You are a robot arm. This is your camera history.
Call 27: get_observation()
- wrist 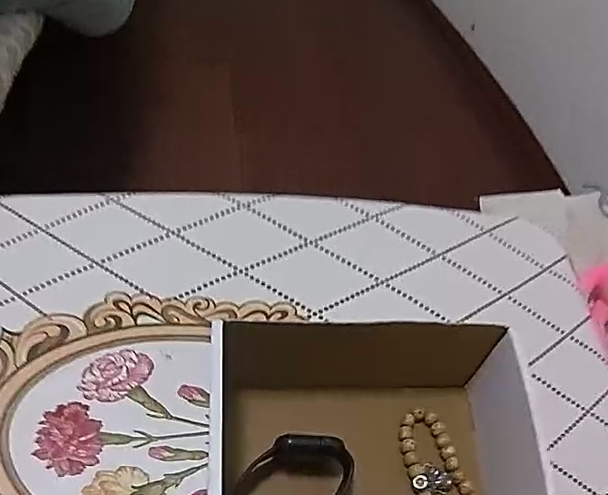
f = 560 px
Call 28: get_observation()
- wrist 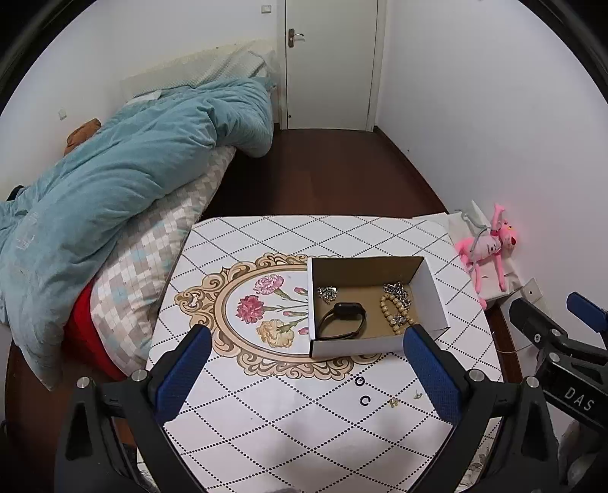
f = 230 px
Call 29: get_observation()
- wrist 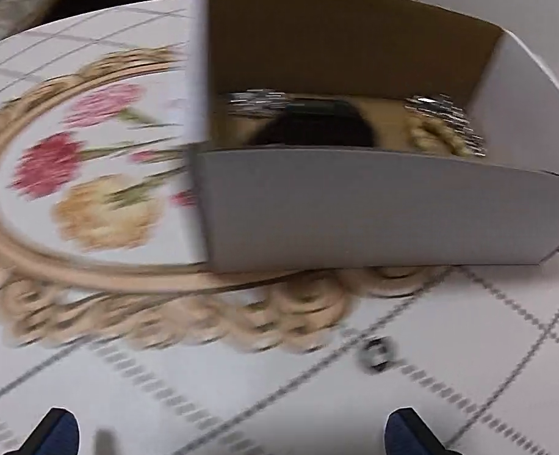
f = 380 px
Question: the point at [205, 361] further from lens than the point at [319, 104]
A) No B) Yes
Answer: A

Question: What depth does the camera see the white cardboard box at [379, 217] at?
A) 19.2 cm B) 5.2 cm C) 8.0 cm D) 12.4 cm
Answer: D

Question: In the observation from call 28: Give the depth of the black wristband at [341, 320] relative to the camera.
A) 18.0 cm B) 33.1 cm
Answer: B

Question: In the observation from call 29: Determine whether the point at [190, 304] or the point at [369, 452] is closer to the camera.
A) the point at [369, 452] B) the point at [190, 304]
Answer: A

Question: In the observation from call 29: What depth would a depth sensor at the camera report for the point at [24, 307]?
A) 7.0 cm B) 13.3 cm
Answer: B

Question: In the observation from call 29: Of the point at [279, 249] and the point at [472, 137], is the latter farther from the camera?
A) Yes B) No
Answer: A

